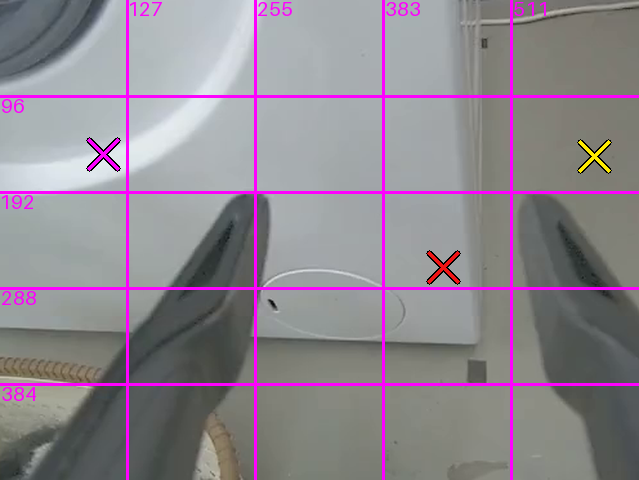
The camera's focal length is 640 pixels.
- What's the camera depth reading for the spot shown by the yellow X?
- About 25.6 inches.
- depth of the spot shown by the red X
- About 17.7 inches.
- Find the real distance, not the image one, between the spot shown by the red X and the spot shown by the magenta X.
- About 9.7 inches.
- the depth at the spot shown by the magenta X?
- About 17.0 inches.
